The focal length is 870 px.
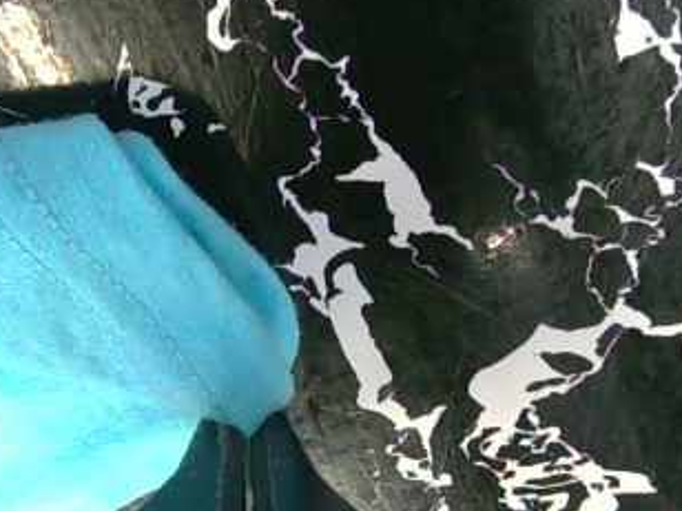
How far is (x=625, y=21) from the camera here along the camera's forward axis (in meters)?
0.12

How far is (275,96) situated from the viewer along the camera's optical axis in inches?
4.72

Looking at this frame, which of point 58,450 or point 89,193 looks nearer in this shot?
point 89,193

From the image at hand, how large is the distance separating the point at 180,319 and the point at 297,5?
47 mm

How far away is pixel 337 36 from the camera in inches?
4.56

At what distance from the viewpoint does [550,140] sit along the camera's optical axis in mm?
123

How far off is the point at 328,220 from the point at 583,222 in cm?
3.7

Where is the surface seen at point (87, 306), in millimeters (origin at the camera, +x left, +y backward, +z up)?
(37, -124, -7)

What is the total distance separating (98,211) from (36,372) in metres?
0.03

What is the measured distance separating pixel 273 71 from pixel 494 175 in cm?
3.4

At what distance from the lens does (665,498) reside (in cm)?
15.8

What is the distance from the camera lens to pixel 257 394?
0.435ft

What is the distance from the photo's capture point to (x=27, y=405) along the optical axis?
0.14 m

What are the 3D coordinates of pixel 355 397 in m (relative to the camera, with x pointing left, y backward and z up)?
(-0.002, -0.146, -0.024)

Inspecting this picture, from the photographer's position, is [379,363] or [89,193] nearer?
[89,193]

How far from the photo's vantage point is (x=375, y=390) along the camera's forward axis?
0.479 feet

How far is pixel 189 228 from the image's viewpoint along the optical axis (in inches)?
4.98

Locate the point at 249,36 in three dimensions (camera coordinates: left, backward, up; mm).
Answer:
(12, -116, 29)

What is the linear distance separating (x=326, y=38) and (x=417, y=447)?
0.07 metres

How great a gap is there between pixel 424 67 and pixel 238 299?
0.04m
